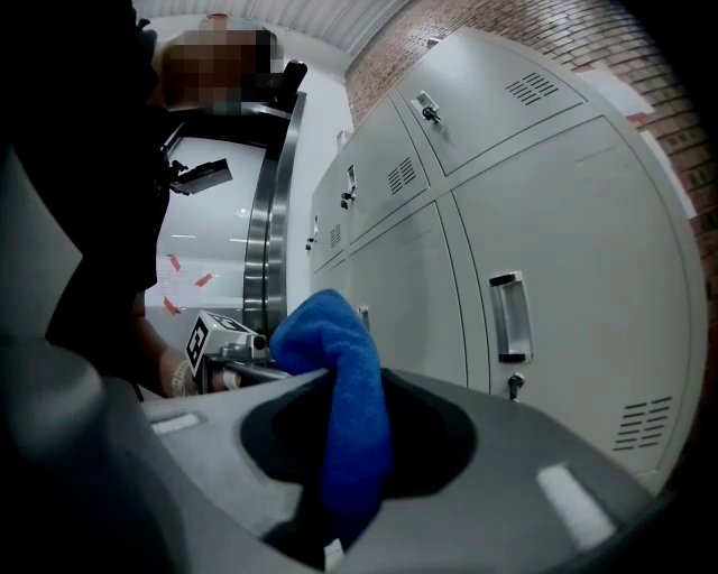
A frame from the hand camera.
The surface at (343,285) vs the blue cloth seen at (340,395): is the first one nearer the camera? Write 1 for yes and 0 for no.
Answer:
0
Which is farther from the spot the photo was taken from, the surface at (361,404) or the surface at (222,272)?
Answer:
the surface at (222,272)
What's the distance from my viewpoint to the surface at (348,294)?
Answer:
~18 inches
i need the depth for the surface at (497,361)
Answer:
~7 inches
